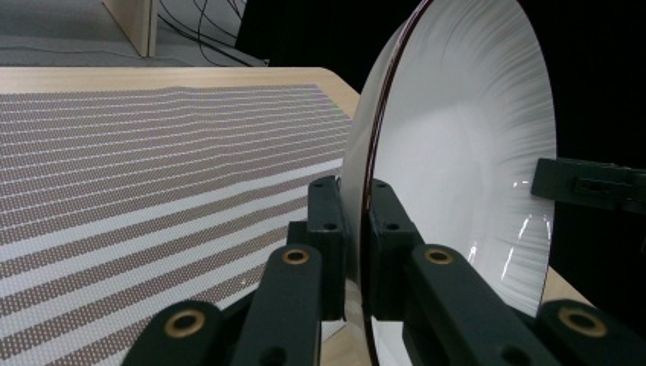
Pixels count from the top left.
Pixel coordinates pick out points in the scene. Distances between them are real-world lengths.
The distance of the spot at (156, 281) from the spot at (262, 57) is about 160.5 centimetres.
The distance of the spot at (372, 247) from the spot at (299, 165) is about 28.4 centimetres.
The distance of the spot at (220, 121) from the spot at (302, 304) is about 33.6 centimetres.
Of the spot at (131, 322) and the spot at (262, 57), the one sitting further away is the spot at (262, 57).
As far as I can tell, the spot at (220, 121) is 36.3 centimetres from the camera.
